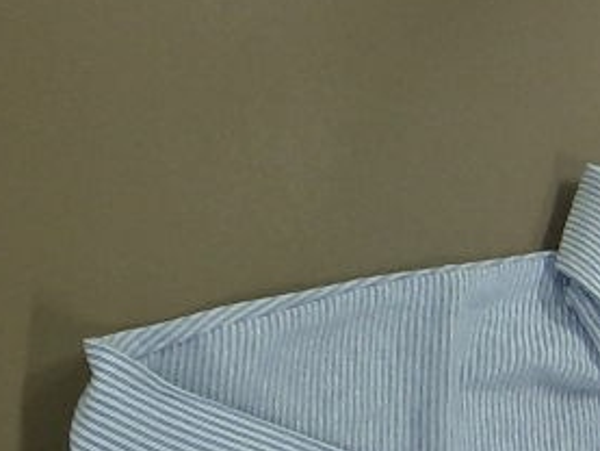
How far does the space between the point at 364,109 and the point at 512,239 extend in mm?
70

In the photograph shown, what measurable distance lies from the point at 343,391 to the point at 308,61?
10.9cm

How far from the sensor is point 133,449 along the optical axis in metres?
0.273

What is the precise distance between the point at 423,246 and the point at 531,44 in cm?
9.6

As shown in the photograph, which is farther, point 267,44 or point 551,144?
point 551,144

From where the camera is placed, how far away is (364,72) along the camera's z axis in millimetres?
348

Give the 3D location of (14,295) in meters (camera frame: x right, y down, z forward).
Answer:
(-0.080, 0.020, 0.276)

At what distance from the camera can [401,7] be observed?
0.361 meters

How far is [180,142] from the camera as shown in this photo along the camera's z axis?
310 mm

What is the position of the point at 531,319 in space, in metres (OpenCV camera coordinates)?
(0.078, 0.032, 0.352)

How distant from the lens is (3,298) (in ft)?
0.900

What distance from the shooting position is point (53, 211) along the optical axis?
0.286 metres

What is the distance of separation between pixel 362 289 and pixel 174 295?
0.207 feet

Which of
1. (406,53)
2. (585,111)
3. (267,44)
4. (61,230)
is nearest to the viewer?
(61,230)

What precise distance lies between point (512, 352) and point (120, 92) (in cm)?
15.5

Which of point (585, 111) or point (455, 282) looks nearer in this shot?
point (455, 282)

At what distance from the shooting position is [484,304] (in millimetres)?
344

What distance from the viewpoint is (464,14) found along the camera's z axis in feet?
1.226

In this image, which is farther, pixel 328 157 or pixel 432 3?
pixel 432 3

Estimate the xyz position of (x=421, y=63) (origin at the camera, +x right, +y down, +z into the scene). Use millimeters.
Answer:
(42, -56, 360)

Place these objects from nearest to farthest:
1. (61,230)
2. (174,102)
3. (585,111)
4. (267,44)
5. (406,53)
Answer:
(61,230), (174,102), (267,44), (406,53), (585,111)

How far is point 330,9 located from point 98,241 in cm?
11.8

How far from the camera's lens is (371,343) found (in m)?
0.323
